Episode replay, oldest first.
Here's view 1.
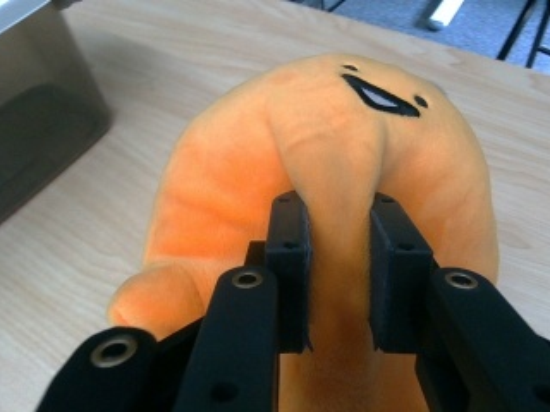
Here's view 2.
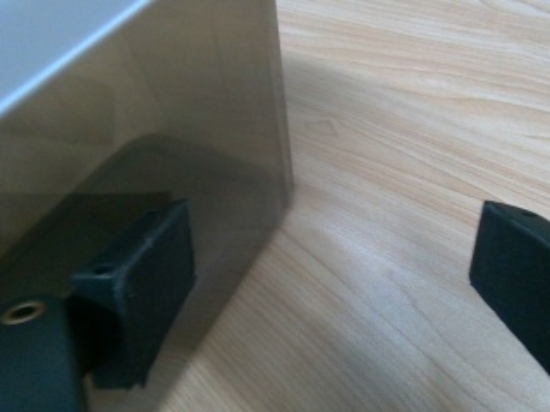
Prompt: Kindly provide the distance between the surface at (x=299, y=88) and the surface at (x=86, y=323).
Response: 7.9 in

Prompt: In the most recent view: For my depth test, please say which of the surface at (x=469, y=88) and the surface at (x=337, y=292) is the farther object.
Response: The surface at (x=469, y=88)

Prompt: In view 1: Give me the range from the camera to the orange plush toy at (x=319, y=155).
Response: 4.2 in

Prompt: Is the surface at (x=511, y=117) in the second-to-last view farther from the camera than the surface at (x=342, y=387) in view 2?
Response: Yes

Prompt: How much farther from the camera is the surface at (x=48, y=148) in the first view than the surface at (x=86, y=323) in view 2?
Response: 9.9 in

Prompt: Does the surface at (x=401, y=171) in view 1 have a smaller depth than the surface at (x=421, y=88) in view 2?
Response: Yes

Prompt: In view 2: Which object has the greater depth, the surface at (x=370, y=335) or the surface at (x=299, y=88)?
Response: The surface at (x=299, y=88)

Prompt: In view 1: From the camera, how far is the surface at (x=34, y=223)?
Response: 11.8 in

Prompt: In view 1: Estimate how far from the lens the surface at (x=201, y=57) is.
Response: 15.6 in

